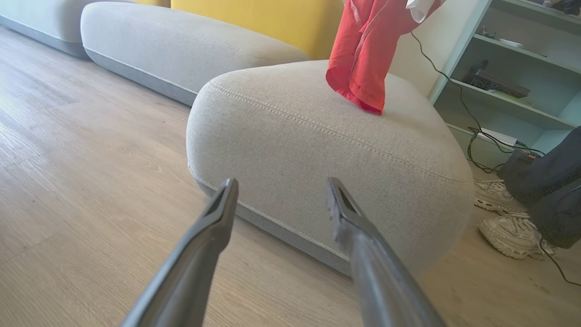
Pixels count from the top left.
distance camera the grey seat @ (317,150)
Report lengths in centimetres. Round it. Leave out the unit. 37
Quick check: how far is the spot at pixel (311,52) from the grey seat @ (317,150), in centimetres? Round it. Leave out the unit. 98
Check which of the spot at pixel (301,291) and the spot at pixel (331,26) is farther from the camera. spot at pixel (331,26)
